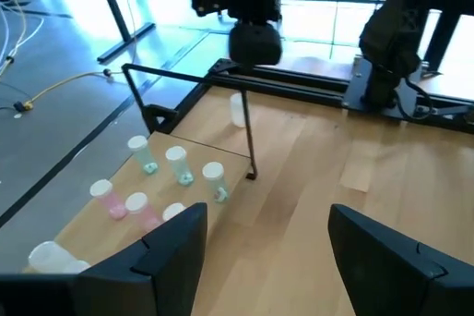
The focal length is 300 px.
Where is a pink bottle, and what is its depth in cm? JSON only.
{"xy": [100, 190], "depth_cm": 38.0}
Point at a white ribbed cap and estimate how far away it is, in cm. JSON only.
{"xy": [137, 142], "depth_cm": 43.1}
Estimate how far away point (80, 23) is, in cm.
333.5
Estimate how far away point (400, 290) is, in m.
0.066
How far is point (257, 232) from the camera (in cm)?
43.7
